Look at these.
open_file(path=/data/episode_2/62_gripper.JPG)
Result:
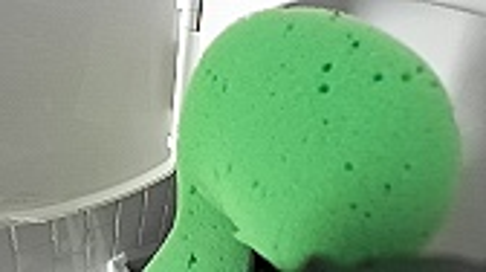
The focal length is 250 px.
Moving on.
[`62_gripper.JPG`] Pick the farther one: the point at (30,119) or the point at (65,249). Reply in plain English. Between the point at (30,119) and the point at (65,249), the one lying at greater depth is the point at (65,249).
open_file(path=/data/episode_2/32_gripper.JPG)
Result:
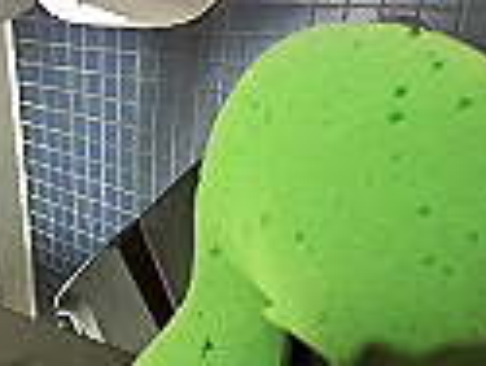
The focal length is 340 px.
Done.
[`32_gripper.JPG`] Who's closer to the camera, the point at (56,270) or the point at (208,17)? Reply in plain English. Of the point at (208,17) and the point at (56,270), the one nearer the lens is the point at (208,17).
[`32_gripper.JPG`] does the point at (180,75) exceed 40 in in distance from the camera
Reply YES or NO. NO
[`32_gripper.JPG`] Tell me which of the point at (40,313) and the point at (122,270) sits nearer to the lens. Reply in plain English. The nearer to the camera, of the point at (40,313) and the point at (122,270), is the point at (122,270).
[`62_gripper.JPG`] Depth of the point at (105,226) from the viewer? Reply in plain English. The point at (105,226) appears at a camera distance of 30.0 in.
